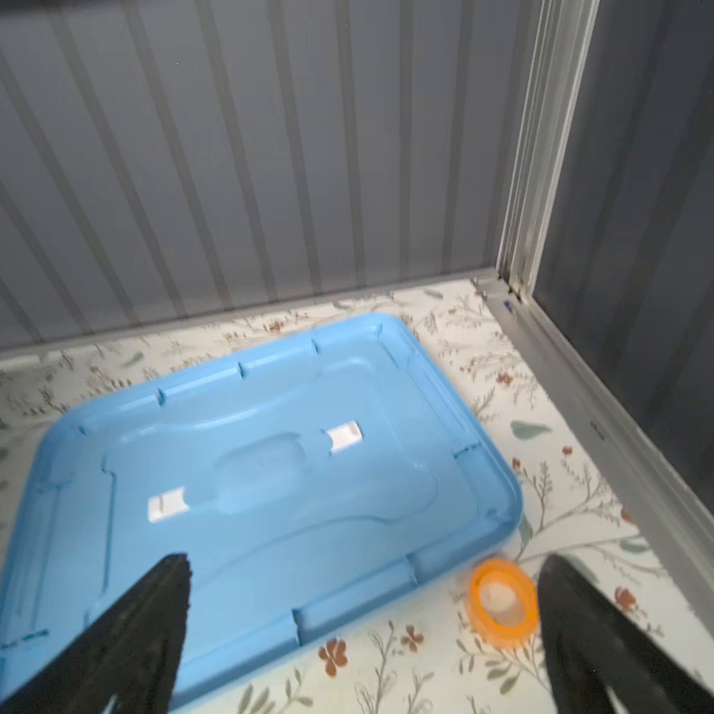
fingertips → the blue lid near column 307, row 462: 22.4 cm.
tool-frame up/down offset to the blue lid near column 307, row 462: 12.7 cm down.
